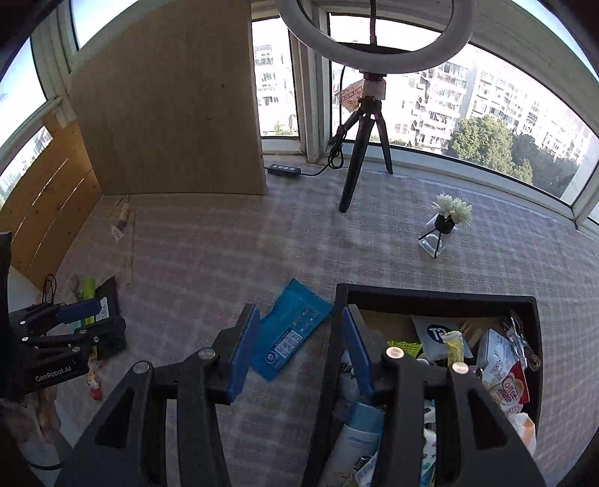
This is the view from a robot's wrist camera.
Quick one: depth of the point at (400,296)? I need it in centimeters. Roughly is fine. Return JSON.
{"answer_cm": 24}

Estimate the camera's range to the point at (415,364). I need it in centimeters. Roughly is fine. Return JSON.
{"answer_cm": 7}

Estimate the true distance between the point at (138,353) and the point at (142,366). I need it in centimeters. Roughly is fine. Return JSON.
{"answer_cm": 30}

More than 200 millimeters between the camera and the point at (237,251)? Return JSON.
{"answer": true}

